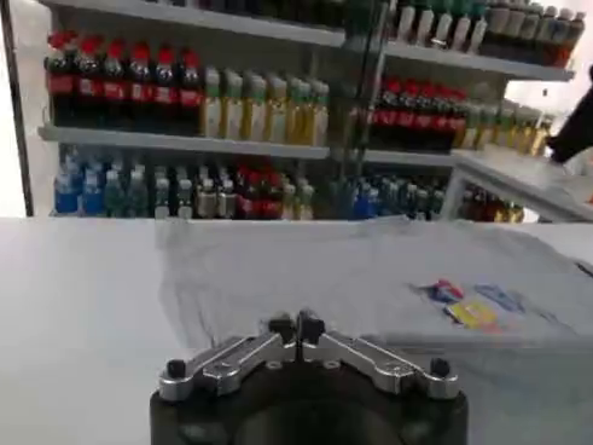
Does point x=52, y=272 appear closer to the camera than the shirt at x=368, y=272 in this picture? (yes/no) yes
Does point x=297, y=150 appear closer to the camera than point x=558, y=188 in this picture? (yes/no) no
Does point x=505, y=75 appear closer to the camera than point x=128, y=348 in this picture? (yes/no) no
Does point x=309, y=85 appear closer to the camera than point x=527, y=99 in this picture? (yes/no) yes
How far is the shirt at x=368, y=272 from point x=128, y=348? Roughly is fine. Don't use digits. twenty-nine centimetres
